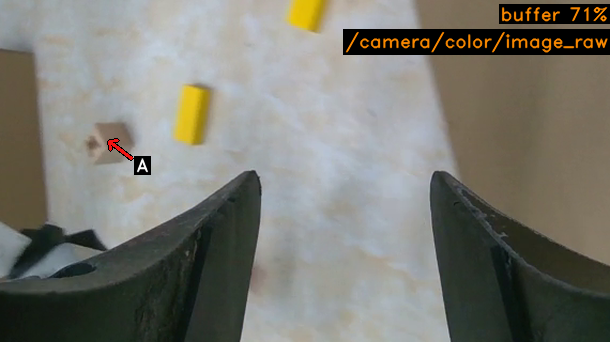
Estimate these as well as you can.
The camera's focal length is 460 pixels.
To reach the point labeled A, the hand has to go left.
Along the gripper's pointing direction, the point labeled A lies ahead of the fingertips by 7.4 in.
